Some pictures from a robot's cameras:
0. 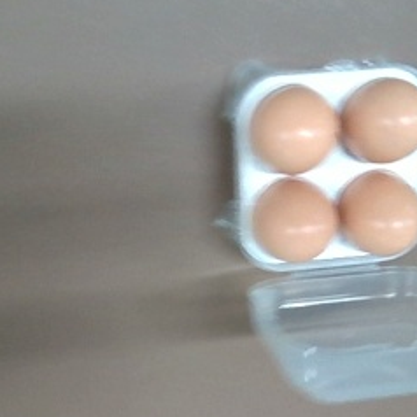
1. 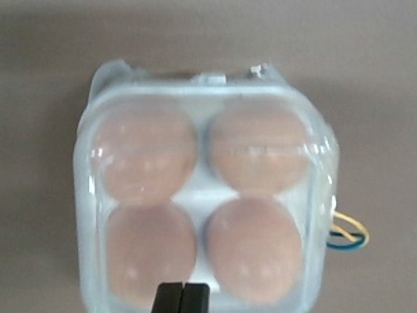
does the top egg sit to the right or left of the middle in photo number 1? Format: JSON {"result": "left"}
